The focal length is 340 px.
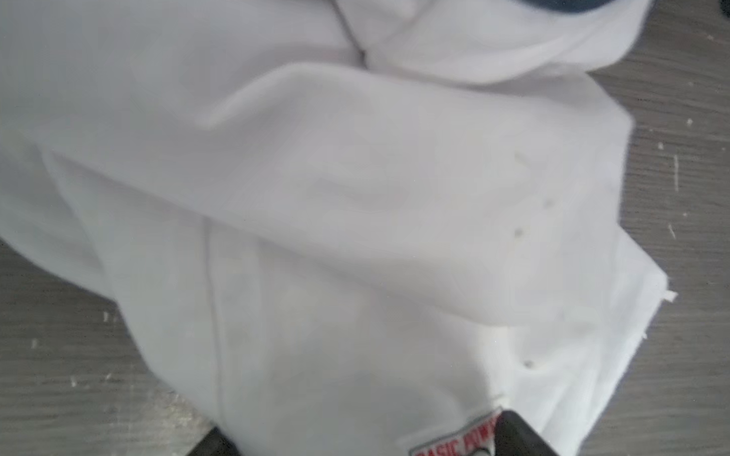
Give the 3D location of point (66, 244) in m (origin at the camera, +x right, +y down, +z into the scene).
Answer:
(-0.089, 0.005, 0.100)

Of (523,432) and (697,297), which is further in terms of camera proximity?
(697,297)

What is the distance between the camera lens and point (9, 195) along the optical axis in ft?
0.311

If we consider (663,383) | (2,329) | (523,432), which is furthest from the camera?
(663,383)

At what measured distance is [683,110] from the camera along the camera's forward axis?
0.166 m

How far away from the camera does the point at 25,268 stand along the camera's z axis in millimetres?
102

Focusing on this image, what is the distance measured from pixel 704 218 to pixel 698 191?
1.4cm

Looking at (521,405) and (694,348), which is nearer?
(521,405)

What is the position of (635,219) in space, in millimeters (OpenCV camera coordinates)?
(128, -3, 160)

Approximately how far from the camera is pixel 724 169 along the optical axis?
17.4cm

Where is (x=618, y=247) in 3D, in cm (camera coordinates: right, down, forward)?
(11.3, 0.8, 15.0)

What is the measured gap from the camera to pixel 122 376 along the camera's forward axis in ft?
0.356

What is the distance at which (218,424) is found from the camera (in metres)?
0.085

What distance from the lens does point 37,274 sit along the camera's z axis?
0.338 feet

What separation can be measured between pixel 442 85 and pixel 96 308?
0.406 feet

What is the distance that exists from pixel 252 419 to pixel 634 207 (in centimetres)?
18.1

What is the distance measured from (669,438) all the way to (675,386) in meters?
0.025

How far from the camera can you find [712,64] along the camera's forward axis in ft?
0.561

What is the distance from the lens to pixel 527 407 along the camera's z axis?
4.43 inches

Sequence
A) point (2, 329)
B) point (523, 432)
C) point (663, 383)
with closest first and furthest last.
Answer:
point (523, 432), point (2, 329), point (663, 383)

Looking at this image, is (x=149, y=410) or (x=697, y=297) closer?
(x=149, y=410)

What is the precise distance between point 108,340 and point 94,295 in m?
0.014

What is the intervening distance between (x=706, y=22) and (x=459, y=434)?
0.219 metres
